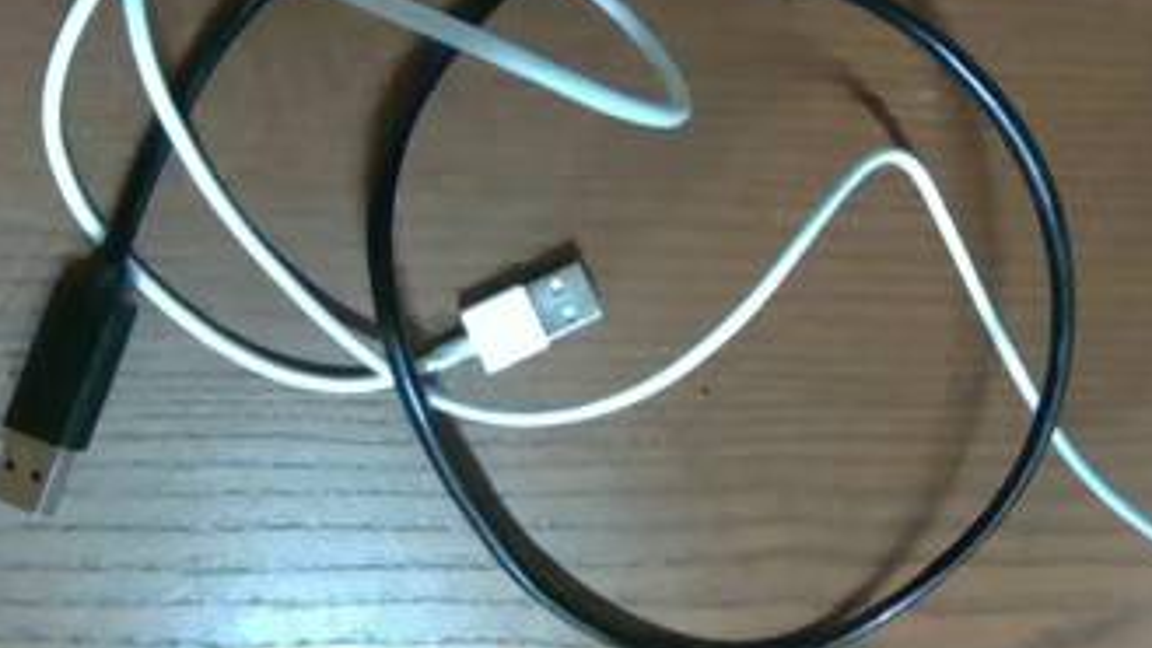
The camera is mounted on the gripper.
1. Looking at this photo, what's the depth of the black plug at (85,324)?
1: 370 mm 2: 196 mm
2
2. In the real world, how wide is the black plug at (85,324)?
15 mm
